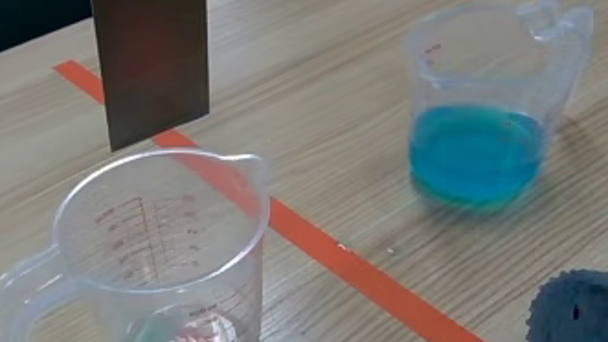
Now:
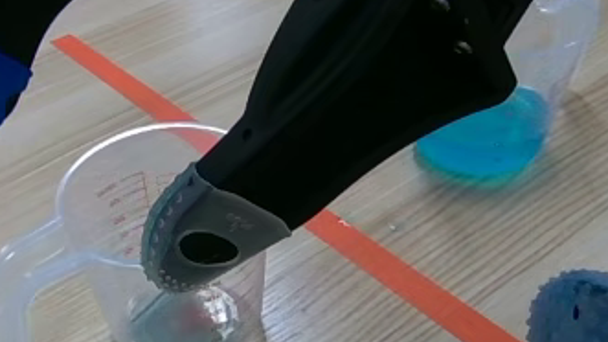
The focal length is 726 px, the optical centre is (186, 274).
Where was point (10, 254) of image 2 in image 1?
[9, 280]
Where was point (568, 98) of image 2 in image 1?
[563, 124]
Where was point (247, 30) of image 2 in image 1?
[246, 56]
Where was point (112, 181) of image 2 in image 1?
[113, 205]
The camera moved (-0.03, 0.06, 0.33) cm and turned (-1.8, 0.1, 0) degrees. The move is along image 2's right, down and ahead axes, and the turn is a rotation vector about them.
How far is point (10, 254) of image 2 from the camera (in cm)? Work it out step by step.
Same point in image 1: (9, 280)
Lens distortion: small
Corrected for the turn = (9, 280) rotated by (1.8, -0.1, 0) degrees = (8, 257)
Parallax in y = 257 - 254 = 3 px, too small to triangulate
Depth by eye ~ 29.4 cm
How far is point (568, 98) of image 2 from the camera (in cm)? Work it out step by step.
Same point in image 1: (563, 124)
Lens distortion: small
Corrected for the turn = (563, 124) rotated by (1.8, -0.1, 0) degrees = (564, 100)
Parallax in x = 564 - 568 = -4 px, too small to triangulate
Depth by eye ~ 46.9 cm
